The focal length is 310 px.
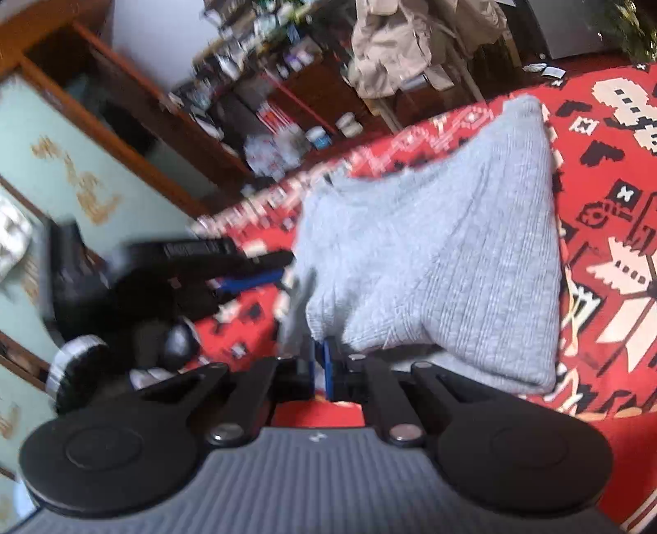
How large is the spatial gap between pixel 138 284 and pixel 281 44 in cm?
180.5

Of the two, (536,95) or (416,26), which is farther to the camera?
(416,26)

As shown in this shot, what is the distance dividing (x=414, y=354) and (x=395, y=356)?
0.015 metres

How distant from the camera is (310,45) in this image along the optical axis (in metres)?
1.393

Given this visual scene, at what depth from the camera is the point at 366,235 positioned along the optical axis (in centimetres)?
26.3

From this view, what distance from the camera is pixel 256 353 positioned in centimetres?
29.5

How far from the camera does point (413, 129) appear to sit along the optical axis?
1.107 feet

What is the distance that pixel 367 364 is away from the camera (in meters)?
0.094

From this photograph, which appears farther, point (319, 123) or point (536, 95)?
point (319, 123)

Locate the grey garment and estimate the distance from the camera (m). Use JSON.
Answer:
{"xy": [443, 247], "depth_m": 0.199}

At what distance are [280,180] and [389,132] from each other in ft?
2.816

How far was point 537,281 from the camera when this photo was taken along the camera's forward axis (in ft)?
0.483

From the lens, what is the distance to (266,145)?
6.961 ft

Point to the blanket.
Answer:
[608, 213]

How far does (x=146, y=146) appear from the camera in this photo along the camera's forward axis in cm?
272.2

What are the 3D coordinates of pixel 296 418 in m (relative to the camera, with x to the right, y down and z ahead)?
(-0.016, 0.116, 0.218)

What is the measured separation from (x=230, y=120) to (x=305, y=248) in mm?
2504

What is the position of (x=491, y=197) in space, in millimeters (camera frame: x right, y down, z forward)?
(128, -53, 194)

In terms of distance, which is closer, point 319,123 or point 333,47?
point 333,47
